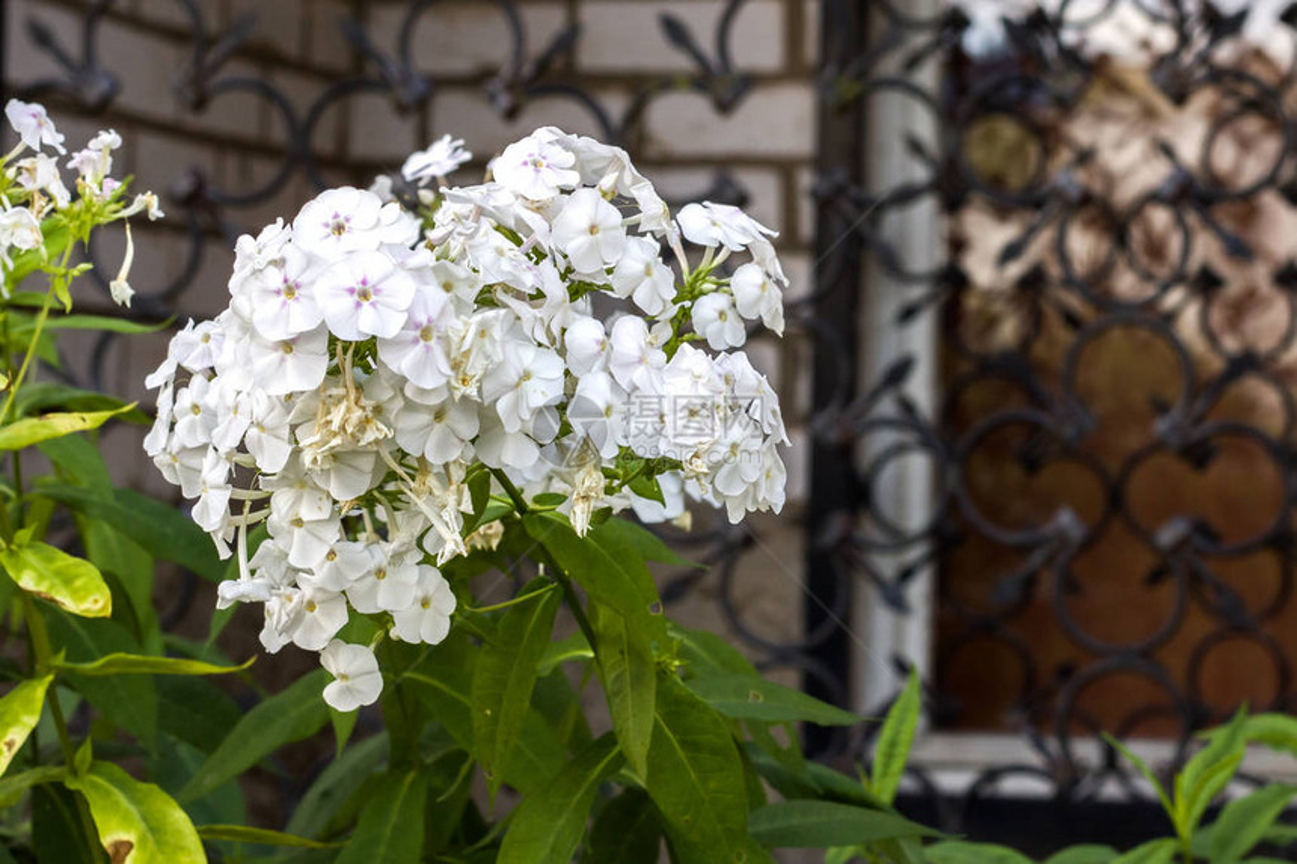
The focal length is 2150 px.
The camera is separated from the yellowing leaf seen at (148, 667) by 60.4 cm.
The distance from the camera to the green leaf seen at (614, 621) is 58.5 cm.
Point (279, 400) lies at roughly 53.7 cm from the camera.
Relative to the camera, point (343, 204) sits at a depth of 55.0 cm.
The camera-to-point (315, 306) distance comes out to 52.8 cm.
